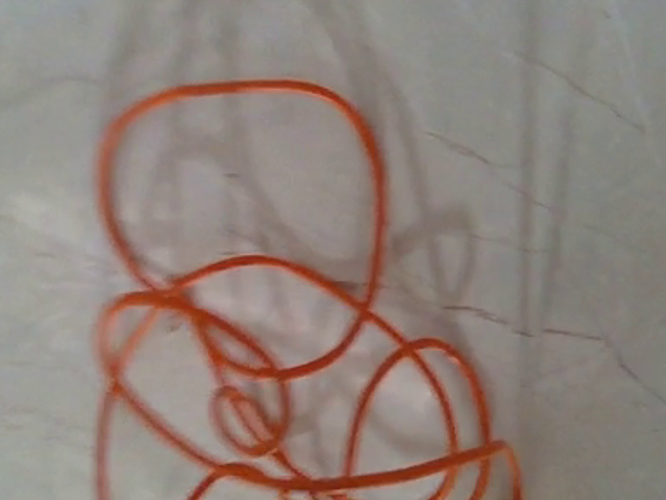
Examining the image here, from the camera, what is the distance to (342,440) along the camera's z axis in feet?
0.453

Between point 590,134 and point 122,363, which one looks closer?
point 590,134

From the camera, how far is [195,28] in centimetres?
11.5

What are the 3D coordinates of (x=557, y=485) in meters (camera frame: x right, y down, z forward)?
(0.044, 0.046, 0.134)

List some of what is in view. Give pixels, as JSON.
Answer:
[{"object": "orange cable", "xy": [257, 334]}]

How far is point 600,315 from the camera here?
4.76 inches

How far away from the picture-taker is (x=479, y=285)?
0.122m

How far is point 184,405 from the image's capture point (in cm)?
14.2

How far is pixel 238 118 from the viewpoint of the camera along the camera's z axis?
0.390 ft

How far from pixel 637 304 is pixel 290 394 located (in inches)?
2.59

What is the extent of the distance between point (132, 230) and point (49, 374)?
42 mm

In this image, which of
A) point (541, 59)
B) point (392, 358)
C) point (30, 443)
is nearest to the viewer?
point (541, 59)

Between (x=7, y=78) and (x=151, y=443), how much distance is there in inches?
3.17

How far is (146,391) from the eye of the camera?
142mm

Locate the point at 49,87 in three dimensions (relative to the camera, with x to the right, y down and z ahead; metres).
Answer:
(-0.052, -0.030, 0.122)

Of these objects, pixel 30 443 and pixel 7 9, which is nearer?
pixel 7 9

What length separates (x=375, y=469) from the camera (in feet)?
0.458

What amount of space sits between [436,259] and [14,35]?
0.085m
